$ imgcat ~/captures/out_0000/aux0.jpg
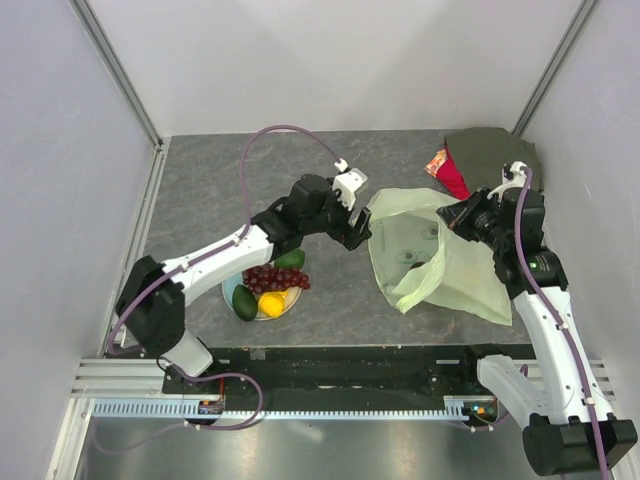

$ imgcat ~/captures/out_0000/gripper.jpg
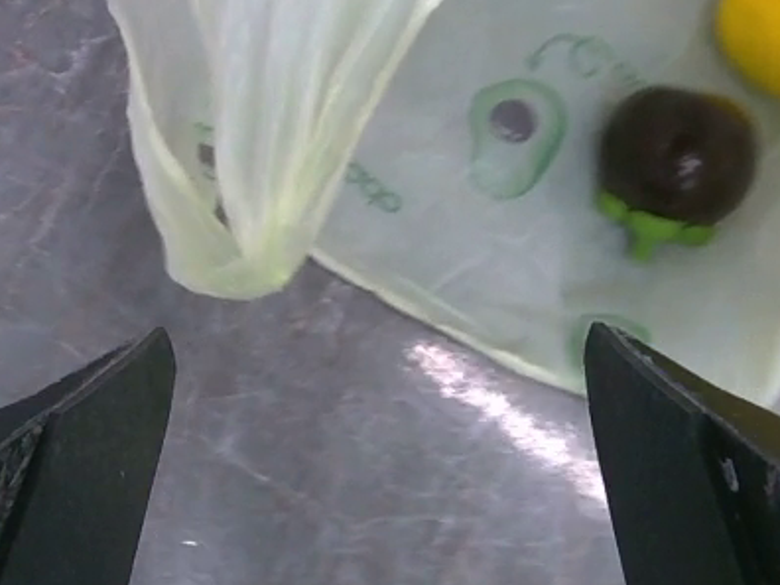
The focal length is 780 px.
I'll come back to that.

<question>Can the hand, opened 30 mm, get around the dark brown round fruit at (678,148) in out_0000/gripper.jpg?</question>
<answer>No.</answer>
